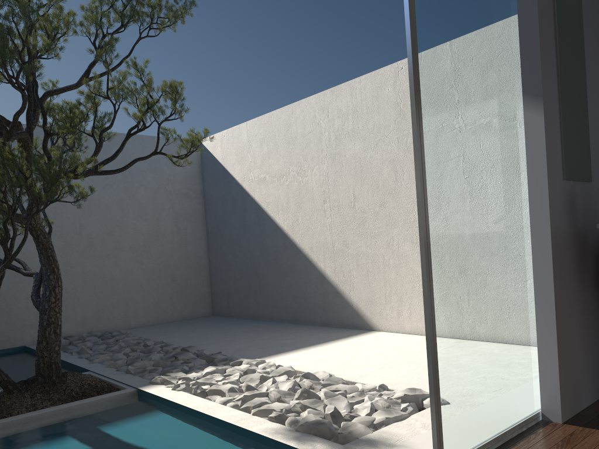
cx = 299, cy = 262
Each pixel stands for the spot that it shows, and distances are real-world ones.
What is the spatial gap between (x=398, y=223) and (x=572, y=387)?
289cm

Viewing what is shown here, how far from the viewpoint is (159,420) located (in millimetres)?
3246

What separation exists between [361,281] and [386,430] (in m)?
3.18

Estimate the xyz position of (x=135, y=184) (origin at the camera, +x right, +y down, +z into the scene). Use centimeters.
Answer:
(-234, -111, 739)

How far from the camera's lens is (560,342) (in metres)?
2.58

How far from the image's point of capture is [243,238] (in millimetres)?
7402

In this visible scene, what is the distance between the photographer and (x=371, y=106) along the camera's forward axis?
5470mm

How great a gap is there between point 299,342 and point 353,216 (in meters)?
1.54

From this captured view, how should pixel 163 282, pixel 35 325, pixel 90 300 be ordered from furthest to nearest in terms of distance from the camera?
pixel 163 282
pixel 90 300
pixel 35 325

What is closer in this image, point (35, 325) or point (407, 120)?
point (407, 120)

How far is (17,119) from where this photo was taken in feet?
9.59

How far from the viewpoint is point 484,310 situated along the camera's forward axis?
2.33 meters

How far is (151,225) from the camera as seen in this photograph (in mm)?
7536

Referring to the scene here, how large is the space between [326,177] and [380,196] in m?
0.85

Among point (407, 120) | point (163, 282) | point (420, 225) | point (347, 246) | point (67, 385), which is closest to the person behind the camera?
point (420, 225)

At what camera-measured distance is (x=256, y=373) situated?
3.91 metres

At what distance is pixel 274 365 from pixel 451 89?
8.82ft

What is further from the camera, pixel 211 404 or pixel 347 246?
pixel 347 246

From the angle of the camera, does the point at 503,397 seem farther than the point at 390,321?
No

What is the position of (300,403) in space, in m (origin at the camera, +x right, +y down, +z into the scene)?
(0.01, 0.84, 3.07)

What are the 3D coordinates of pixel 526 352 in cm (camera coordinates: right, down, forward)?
(113, 45, 258)

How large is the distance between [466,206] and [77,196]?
2380 millimetres

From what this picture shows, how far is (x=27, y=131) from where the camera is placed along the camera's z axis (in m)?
3.37
